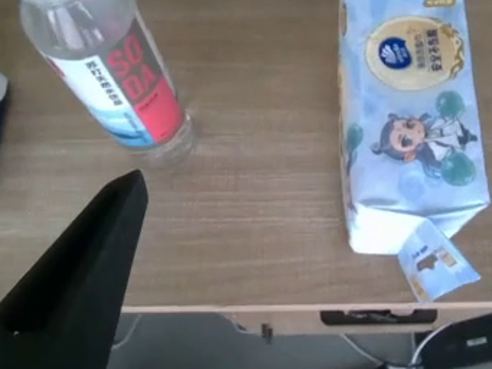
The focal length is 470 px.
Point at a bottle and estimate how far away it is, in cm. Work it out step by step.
Pixel: (85, 30)
Edge pixels: (55, 69), (146, 27)
Size in the image = √((146 - 55)² + (69 - 27)²) = 100 px
Real size ≈ 5.3 cm
Distance from the camera = focal length · real size / size in the image = 470 · 5.3 / 100 = 24.9 cm
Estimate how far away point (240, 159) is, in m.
0.395
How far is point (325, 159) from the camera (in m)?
0.396
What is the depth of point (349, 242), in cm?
36.5
